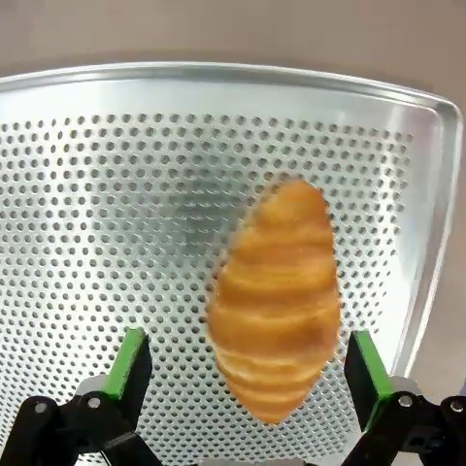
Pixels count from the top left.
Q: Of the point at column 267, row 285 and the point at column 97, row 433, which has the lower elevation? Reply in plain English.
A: The one that's lower is the point at column 267, row 285.
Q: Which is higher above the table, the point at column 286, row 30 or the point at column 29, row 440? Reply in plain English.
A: Of the point at column 286, row 30 and the point at column 29, row 440, the point at column 29, row 440 is higher.
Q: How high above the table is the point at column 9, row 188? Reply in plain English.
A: Relative to the table, the height of the point at column 9, row 188 is 0 mm.
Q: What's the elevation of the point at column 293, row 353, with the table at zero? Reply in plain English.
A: The point at column 293, row 353 is 50 mm above the table.
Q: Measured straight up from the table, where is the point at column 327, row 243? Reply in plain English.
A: The point at column 327, row 243 is 30 mm above the table.
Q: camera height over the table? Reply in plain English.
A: The lens's height over the table is 180 mm.
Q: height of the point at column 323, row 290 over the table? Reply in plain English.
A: The point at column 323, row 290 is 40 mm above the table.
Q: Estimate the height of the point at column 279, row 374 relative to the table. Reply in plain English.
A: Relative to the table, the height of the point at column 279, row 374 is 48 mm.
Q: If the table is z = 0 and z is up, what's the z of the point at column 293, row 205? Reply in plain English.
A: The point at column 293, row 205 is 26 mm above the table.
